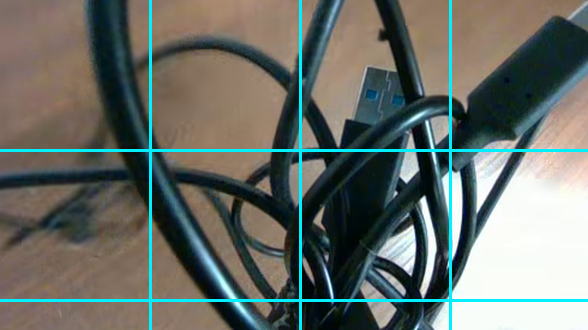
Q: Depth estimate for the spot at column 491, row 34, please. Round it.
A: approx. 0.41 m
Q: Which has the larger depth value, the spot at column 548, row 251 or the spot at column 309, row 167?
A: the spot at column 548, row 251
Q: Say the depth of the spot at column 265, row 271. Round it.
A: approx. 0.31 m
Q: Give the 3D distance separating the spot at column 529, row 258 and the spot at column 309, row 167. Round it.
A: approx. 0.27 m
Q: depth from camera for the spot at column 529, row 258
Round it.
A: approx. 0.40 m
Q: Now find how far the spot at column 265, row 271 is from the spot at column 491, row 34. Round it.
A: approx. 0.35 m
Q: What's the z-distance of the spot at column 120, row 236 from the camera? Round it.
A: approx. 0.28 m
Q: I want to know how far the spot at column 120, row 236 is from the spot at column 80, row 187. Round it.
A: approx. 0.04 m
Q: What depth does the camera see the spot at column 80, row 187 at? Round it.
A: approx. 0.28 m
